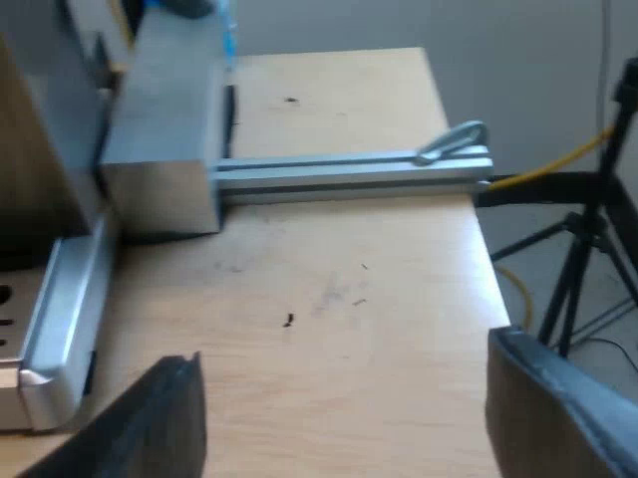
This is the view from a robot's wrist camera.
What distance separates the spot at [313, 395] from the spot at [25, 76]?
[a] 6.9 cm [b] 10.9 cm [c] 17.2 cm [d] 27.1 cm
[d]
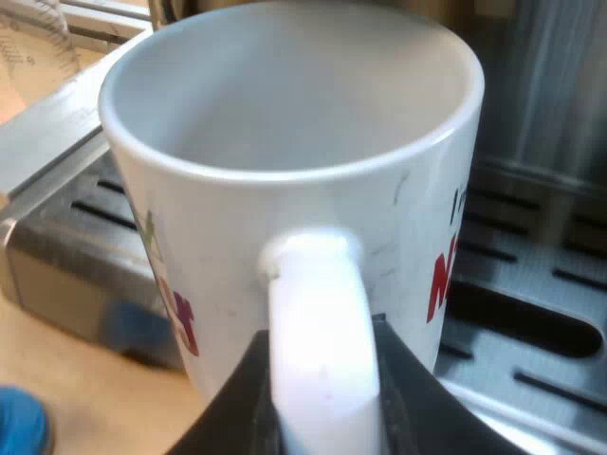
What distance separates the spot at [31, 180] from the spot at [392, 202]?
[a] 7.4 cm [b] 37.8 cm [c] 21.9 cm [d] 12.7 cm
[c]
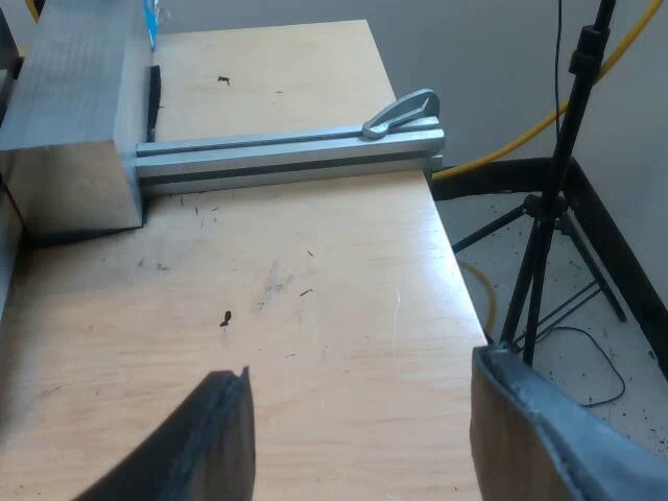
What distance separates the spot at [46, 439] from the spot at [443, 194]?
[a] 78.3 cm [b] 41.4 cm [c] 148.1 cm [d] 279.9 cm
[c]
